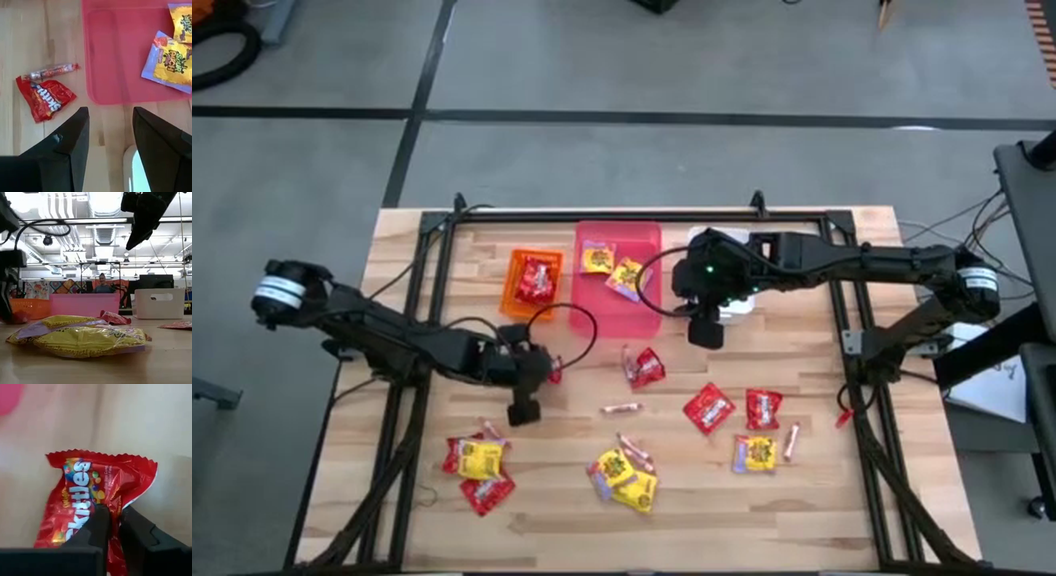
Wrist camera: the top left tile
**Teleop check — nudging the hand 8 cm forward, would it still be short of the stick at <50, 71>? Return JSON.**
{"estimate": true}

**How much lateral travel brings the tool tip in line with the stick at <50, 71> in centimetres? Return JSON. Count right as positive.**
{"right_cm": -8.3}

